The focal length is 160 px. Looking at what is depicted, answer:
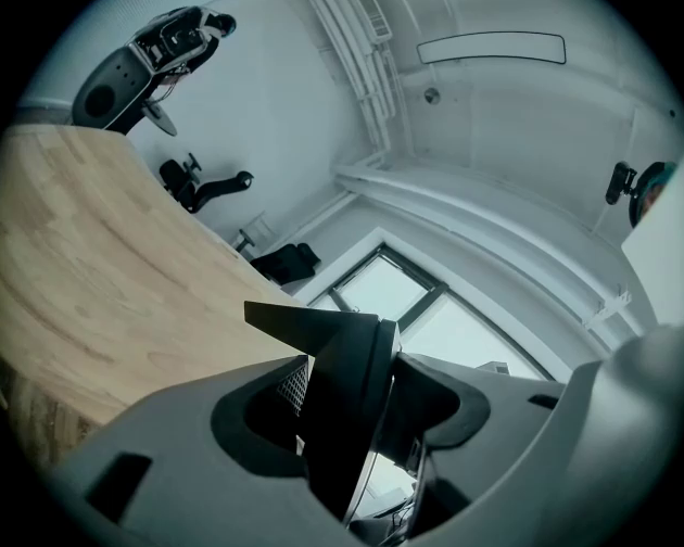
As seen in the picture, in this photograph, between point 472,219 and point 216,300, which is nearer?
point 216,300

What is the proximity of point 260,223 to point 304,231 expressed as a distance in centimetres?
65.5

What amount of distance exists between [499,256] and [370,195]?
1467 mm

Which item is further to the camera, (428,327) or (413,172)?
(413,172)

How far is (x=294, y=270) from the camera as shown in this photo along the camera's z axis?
168.0cm

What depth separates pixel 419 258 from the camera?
1.520 m

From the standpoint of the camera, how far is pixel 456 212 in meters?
1.082

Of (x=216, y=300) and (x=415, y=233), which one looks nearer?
(x=216, y=300)

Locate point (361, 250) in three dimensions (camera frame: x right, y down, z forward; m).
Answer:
(0.220, -0.272, 1.885)

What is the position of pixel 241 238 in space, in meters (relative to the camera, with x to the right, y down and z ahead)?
(-1.158, -0.408, 1.720)

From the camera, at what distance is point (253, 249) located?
6.673 feet

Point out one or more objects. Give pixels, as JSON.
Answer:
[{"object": "telephone", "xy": [344, 377]}, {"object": "table", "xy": [93, 257]}]

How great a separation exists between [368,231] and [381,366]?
1857 mm

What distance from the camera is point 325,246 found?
1999 millimetres

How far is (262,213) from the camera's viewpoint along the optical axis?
2.051 m

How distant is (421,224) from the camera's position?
154.2cm

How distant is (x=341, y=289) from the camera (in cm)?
194.4

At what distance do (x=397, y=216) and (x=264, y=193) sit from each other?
170.9 centimetres
